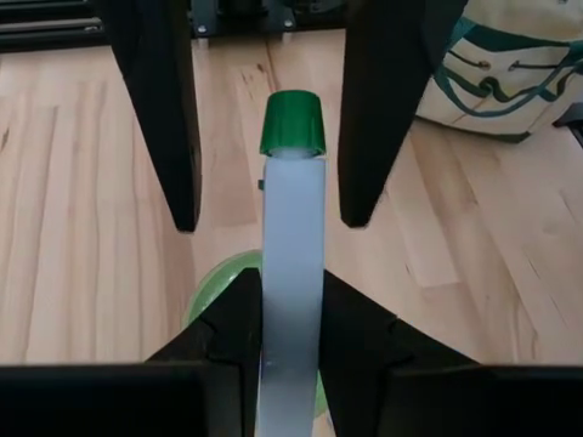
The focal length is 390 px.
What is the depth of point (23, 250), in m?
0.366
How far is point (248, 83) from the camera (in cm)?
46.9
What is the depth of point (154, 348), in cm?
33.2
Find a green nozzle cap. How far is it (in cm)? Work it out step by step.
Location: (294, 117)
Edge pixels: (263, 122), (321, 124)
Apparent span = sqrt((321 - 263)^2 + (124 - 122)^2) = 58 px
Actual span: about 1.3 cm
Depth = focal length * actual span / apparent span = 390 * 1.3 / 58 = 8.7 cm
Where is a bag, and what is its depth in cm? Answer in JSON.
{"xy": [532, 46], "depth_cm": 32.3}
